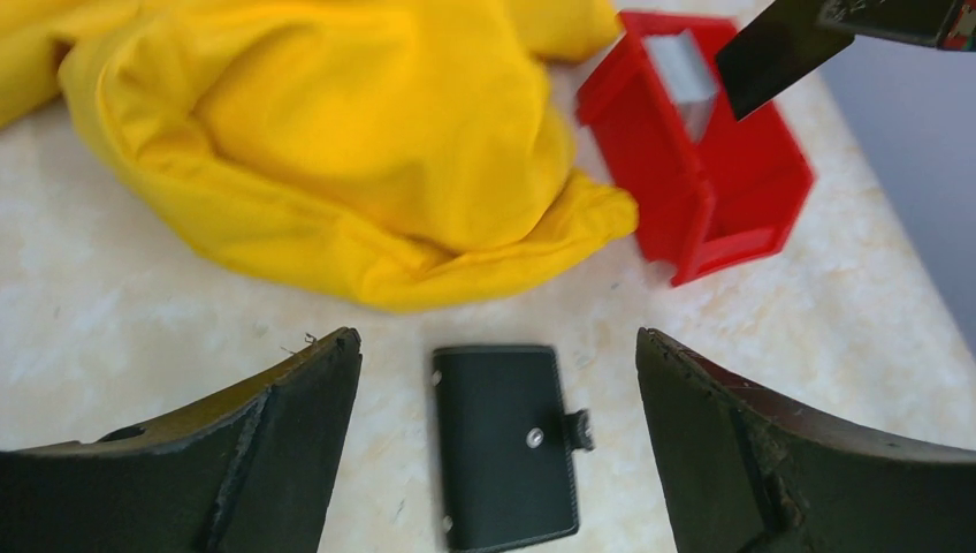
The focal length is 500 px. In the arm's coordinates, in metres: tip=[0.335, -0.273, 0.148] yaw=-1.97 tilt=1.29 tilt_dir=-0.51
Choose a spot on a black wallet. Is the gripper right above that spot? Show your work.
Black wallet: at (513, 437)
Where the gripper would land: (403, 403)
Offset right in the image ≈ 0.059 m
Offset up in the image ≈ -0.015 m
Image right, in the arm's axes = (cos(yaw), sin(yaw)) = (cos(-1.97), sin(-1.97)) = (-0.389, -0.921)
Image up, in the arm's axes = (-sin(yaw), cos(yaw)) = (0.921, -0.389)
Move = offset right × image right + offset up × image up = 0.059 × (-0.389, -0.921) + (-0.015) × (0.921, -0.389) = (-0.037, -0.049) m
Goal = tip + move = (0.335, -0.273) + (-0.037, -0.049) = (0.298, -0.322) m
Length of the move = √((-0.037)² + (-0.049)²) = 0.061 m
Lined up (within 0.02 m)? 0.061 ≥ 0.02, so no
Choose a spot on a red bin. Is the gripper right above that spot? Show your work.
Red bin: at (702, 207)
Where the gripper would land: (403, 403)
Offset right in the image ≈ 0.158 m
Offset up in the image ≈ 0.116 m
Image right, in the arm's axes = (cos(yaw), sin(yaw)) = (cos(-1.97), sin(-1.97)) = (-0.389, -0.921)
Image up, in the arm's axes = (-sin(yaw), cos(yaw)) = (0.921, -0.389)
Move = offset right × image right + offset up × image up = 0.158 × (-0.389, -0.921) + 0.116 × (0.921, -0.389) = (0.045, -0.191) m
Goal = tip + move = (0.335, -0.273) + (0.045, -0.191) = (0.380, -0.464) m
Length of the move = √(0.045² + (-0.191)²) = 0.196 m
Lined up (within 0.02 m)? 0.196 ≥ 0.02, so no
